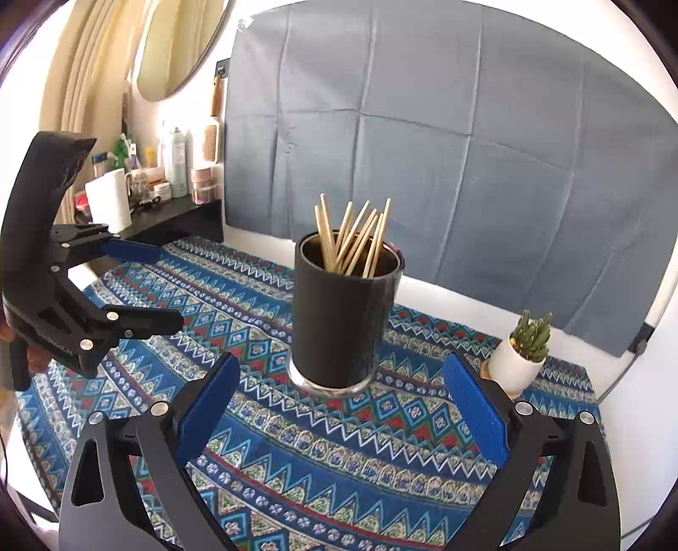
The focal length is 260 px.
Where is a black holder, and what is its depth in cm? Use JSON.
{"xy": [340, 314], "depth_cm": 22.8}
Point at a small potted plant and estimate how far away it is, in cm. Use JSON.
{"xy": [519, 356], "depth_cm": 26.7}
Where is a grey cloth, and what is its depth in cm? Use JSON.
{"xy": [526, 163], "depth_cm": 33.1}
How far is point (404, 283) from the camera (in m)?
0.544
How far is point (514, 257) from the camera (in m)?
0.414
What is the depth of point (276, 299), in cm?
43.7
